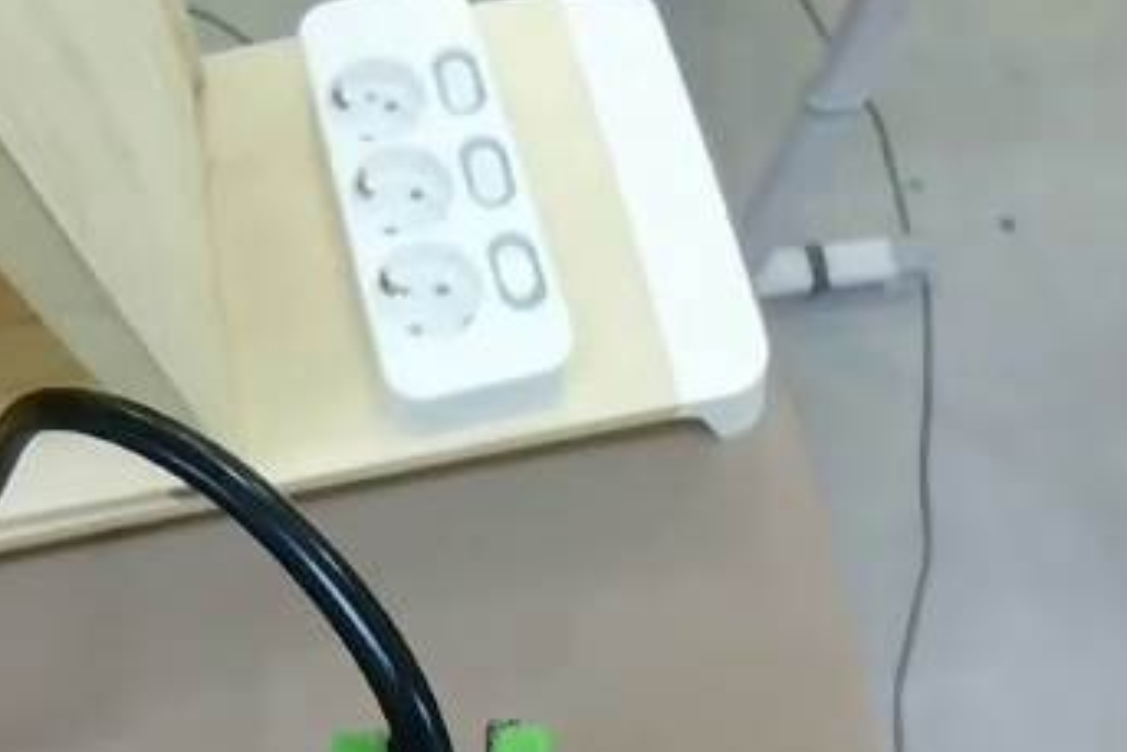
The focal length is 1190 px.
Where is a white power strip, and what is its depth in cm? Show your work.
Position in the image: (464, 310)
Edge pixels: (347, 229), (525, 181)
Span in pixels = sqrt((525 - 347)^2 + (229 - 181)^2) = 184 px
True span: about 6.8 cm
Distance from the camera = focal length * true span / span in pixels = 1190 * 6.8 / 184 = 44.0 cm
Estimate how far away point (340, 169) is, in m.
0.434
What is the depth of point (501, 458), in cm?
49.3
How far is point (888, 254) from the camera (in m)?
1.483
